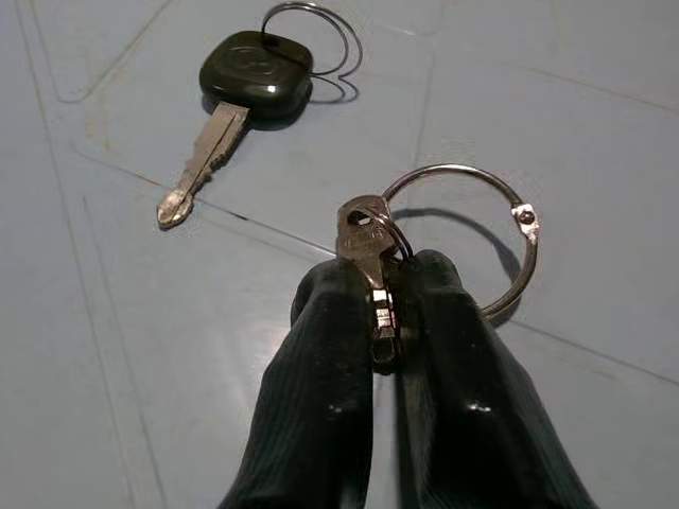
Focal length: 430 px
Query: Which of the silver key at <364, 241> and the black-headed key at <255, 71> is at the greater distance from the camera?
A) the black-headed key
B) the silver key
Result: A) the black-headed key
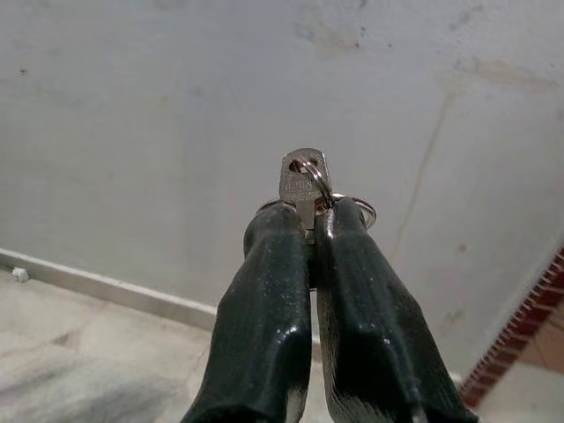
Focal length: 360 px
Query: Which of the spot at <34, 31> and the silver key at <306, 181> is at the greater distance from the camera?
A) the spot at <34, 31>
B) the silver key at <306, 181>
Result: A) the spot at <34, 31>
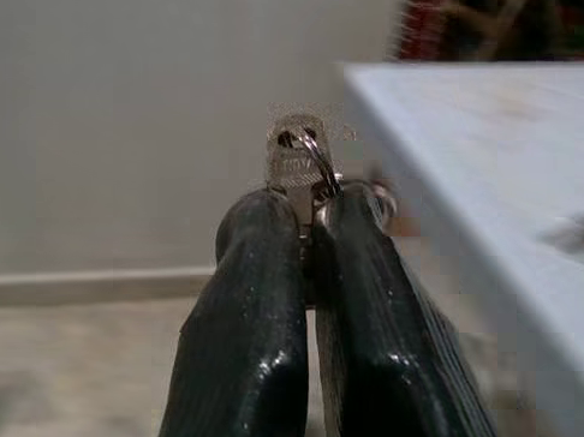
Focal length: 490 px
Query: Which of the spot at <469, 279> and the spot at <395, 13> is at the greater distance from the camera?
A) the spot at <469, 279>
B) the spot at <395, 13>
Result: B) the spot at <395, 13>
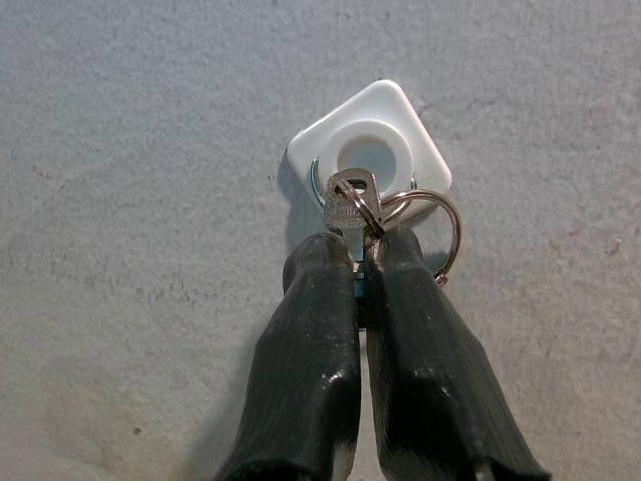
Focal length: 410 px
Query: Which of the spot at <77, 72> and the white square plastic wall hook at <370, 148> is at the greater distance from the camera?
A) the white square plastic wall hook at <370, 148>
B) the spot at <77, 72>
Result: B) the spot at <77, 72>
